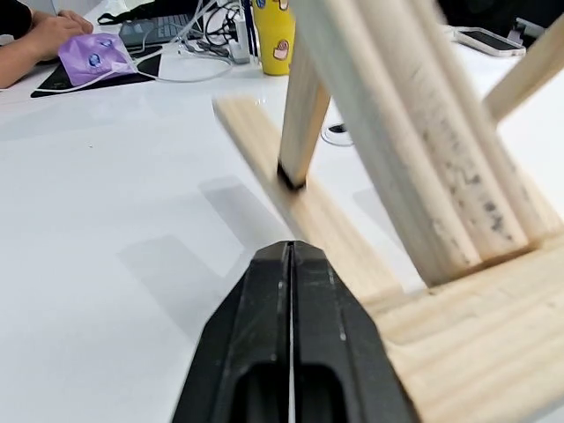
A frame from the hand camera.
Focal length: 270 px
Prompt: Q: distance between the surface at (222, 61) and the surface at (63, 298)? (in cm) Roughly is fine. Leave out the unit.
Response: 62

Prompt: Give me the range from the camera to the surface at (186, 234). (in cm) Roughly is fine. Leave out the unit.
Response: 25

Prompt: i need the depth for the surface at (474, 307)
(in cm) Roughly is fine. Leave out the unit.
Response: 8

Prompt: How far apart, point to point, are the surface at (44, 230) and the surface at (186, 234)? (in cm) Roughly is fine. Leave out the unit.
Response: 14

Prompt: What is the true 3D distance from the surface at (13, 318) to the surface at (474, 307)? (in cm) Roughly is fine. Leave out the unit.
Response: 29

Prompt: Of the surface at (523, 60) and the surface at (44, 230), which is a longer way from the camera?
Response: surface at (44, 230)

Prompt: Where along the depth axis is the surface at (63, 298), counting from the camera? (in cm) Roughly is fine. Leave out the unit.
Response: 21

